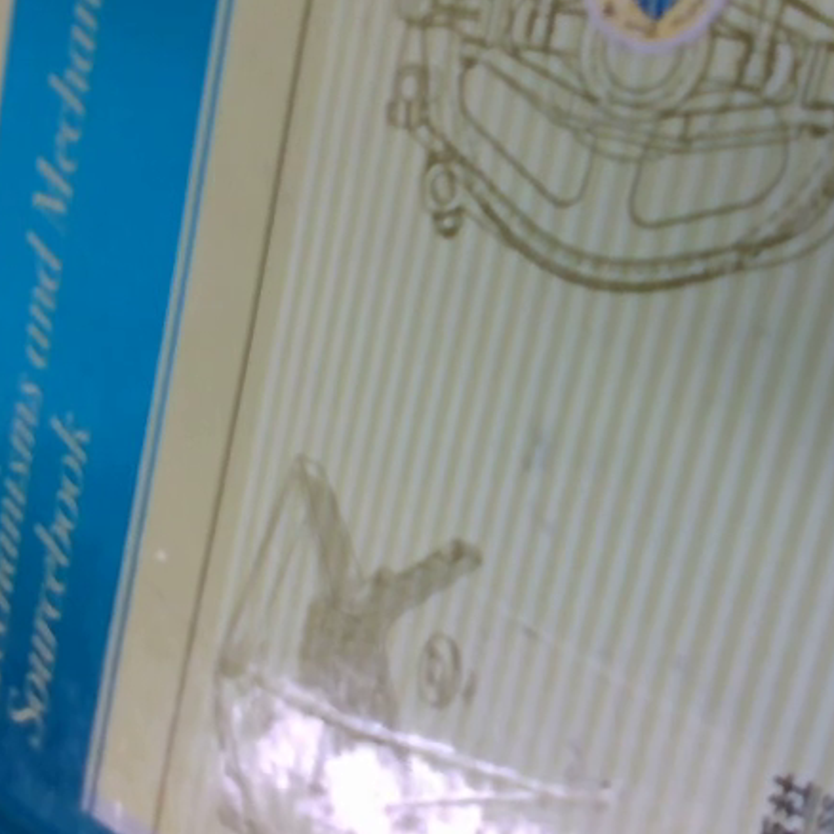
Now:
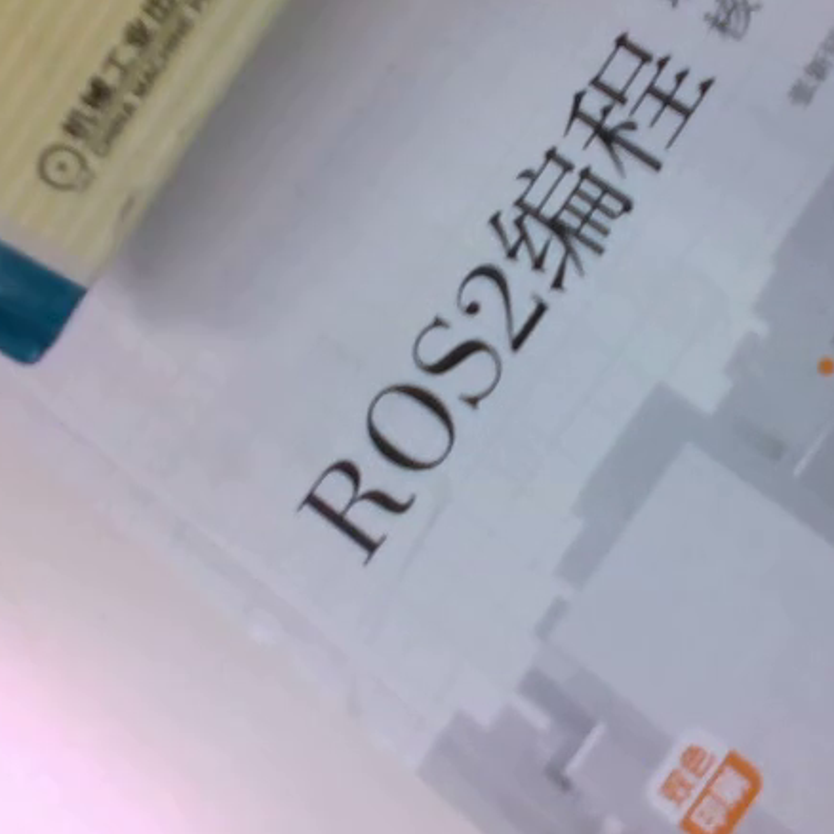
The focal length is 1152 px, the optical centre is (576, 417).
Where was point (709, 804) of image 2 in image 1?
out of view
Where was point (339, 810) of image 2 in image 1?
out of view
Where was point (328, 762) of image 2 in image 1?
out of view
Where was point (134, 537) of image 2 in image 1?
out of view
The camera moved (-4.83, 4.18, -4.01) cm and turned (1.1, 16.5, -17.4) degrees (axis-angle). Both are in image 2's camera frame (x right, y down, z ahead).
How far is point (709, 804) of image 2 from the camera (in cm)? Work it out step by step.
Match in image 1: out of view, so can't triangulate
Depth ≈ 17.8 cm
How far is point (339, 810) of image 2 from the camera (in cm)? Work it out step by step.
Match in image 1: out of view, so can't triangulate
Depth ≈ 19.5 cm
